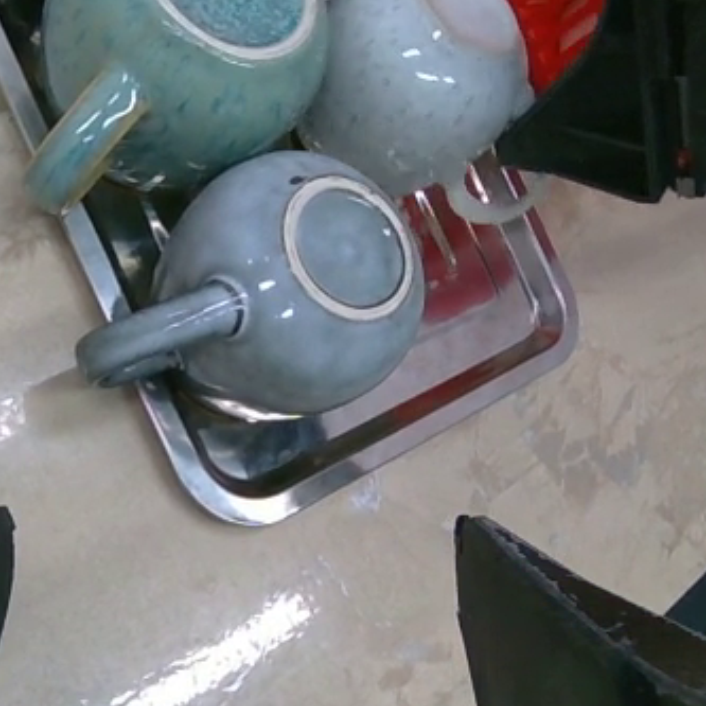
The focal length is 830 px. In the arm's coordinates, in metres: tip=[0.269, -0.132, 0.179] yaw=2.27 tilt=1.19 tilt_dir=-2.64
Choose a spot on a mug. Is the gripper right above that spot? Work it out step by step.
Mug: at (185, 24)
Where the gripper would land: (35, 590)
Error right in the picture ≈ 0.015 m
Error up in the picture ≈ 0.178 m
Picture right, in the arm's axes = (cos(yaw), sin(yaw)) = (cos(2.27), sin(2.27)) = (-0.644, 0.765)
Picture up, in the arm's axes = (-sin(yaw), cos(yaw)) = (-0.765, -0.644)
Move = error right × picture right + error up × picture up = 0.015 × (-0.644, 0.765) + 0.178 × (-0.765, -0.644) = (-0.146, -0.103) m
New position = tip + move = (0.269, -0.132) + (-0.146, -0.103) = (0.123, -0.235) m
Distance to move = √((-0.146)² + (-0.103)²) = 0.179 m
Lined up (within 0.02 m)? 0.179 ≥ 0.02, so no
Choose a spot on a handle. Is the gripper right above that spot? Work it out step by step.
Handle: at (138, 344)
Where the gripper would land: (35, 590)
Error right in the picture ≈ 0.014 m
Error up in the picture ≈ 0.074 m
Picture right, in the arm's axes = (cos(yaw), sin(yaw)) = (cos(2.27), sin(2.27)) = (-0.644, 0.765)
Picture up, in the arm's axes = (-sin(yaw), cos(yaw)) = (-0.765, -0.644)
Move = error right × picture right + error up × picture up = 0.014 × (-0.644, 0.765) + 0.074 × (-0.765, -0.644) = (-0.066, -0.037) m
New position = tip + move = (0.269, -0.132) + (-0.066, -0.037) = (0.203, -0.169) m
Distance to move = √((-0.066)² + (-0.037)²) = 0.076 m
Lined up (within 0.02 m)? 0.076 ≥ 0.02, so no
